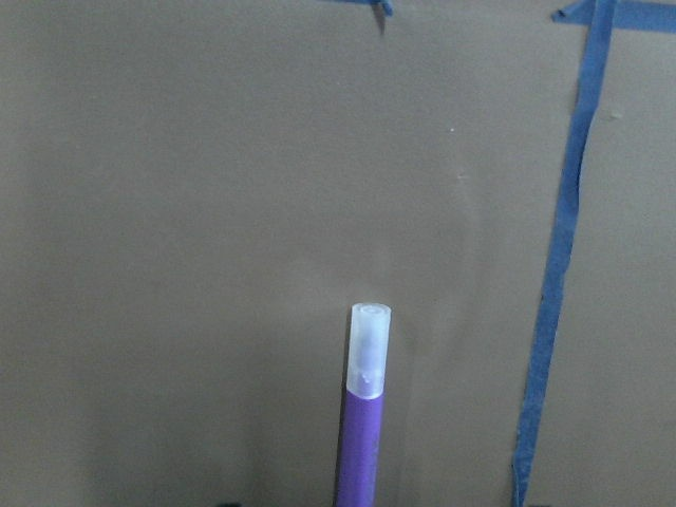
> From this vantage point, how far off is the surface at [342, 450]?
21.1 cm
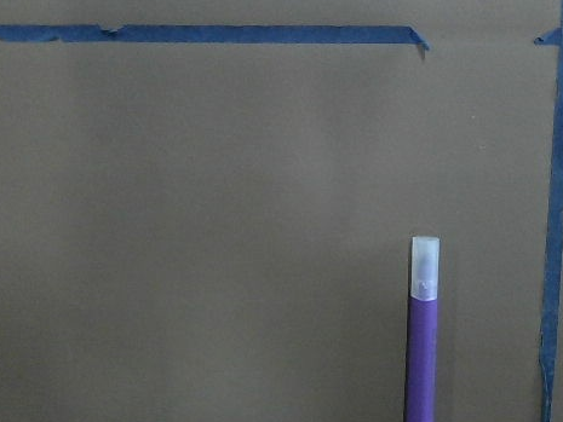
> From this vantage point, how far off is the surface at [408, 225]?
32.8 cm
